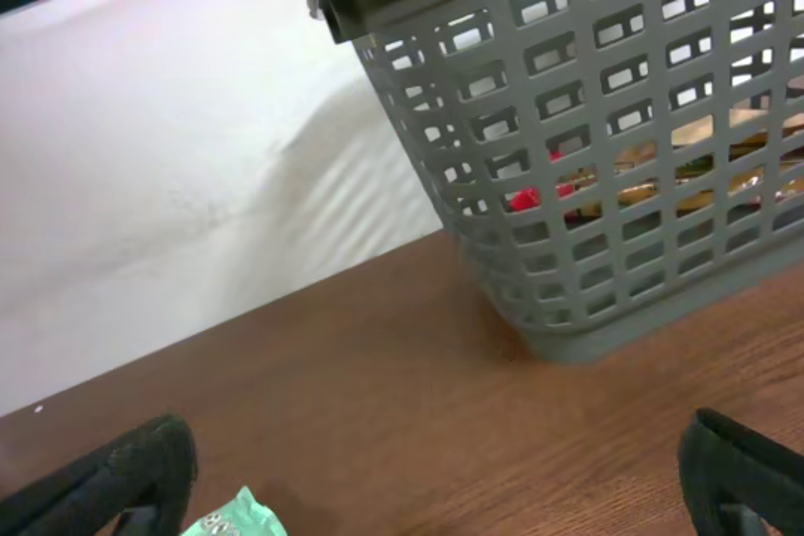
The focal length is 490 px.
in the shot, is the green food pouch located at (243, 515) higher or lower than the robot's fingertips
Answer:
The green food pouch located at (243, 515) is lower in the shot.
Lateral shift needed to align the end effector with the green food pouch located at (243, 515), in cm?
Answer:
I'd say 13.2 centimetres to the left.
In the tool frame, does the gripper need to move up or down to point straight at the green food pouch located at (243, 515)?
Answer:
Move the gripper down.
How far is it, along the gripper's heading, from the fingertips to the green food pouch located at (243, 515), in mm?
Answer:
Around 137 millimetres forward.
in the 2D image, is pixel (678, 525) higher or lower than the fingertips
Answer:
In the 2D image, pixel (678, 525) appears lower than the fingertips.
